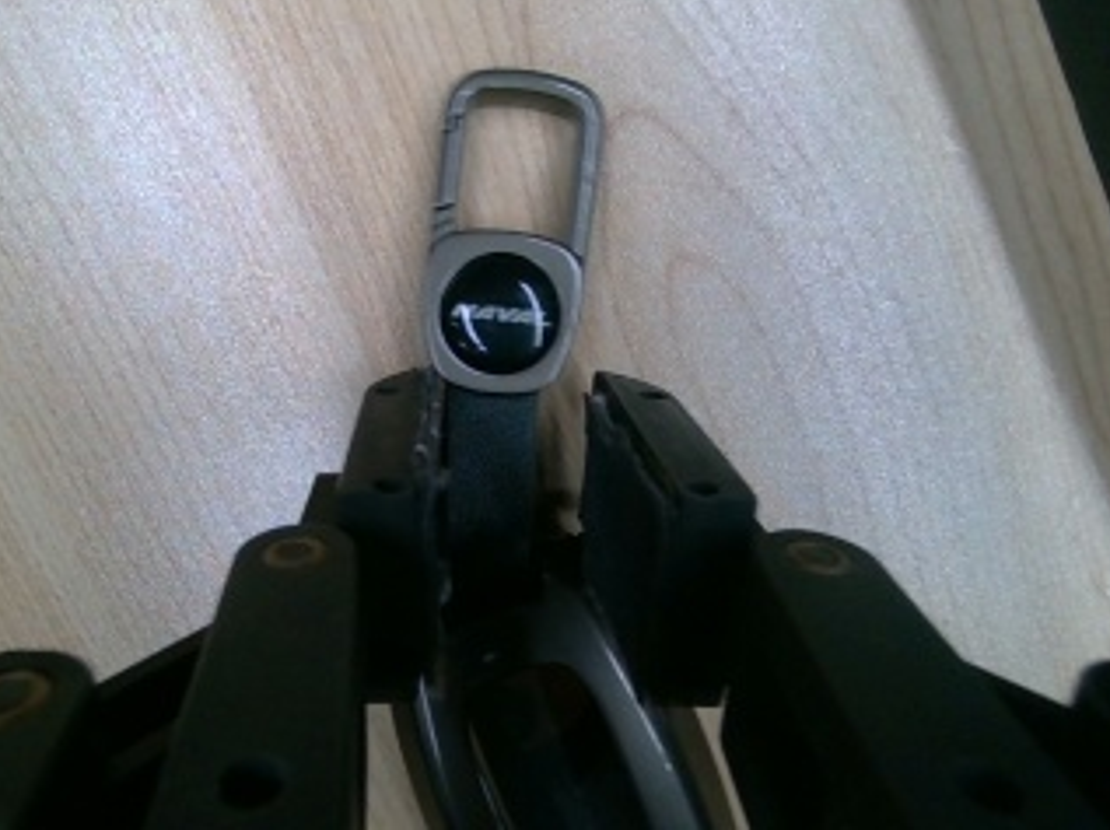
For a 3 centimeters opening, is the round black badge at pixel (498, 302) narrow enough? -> Yes.
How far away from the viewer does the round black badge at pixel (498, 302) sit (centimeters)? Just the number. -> 8.6
